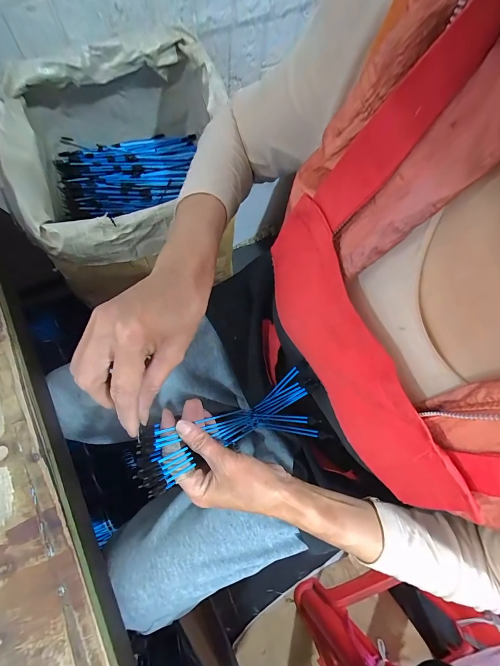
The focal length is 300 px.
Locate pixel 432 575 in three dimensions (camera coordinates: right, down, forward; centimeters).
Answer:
(16.9, 23.0, 25.5)

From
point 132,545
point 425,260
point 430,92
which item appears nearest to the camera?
point 430,92

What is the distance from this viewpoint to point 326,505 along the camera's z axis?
0.846ft

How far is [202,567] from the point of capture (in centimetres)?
28.8

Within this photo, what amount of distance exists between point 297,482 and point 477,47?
28.5 centimetres

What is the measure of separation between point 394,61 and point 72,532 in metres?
0.412

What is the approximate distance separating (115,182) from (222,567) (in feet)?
2.215

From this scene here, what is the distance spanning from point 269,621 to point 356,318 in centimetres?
104.3

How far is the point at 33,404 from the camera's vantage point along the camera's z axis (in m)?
0.291

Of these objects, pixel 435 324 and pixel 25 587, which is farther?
pixel 25 587

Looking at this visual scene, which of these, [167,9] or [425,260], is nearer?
[425,260]

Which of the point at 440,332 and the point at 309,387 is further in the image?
the point at 309,387

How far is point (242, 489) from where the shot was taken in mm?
243

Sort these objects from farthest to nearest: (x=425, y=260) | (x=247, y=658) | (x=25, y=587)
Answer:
(x=247, y=658) > (x=25, y=587) > (x=425, y=260)

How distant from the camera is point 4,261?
0.723 m

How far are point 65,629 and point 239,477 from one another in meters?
0.214

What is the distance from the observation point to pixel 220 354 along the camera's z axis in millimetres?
429

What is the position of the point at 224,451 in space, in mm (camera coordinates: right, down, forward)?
(-25, 113, 258)

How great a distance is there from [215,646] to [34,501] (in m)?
0.757

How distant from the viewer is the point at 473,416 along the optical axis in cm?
16.0

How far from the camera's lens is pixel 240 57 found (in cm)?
70.7

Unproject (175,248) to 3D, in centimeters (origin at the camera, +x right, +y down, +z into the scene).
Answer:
(-6.6, -6.5, 26.7)

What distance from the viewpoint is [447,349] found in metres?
0.194
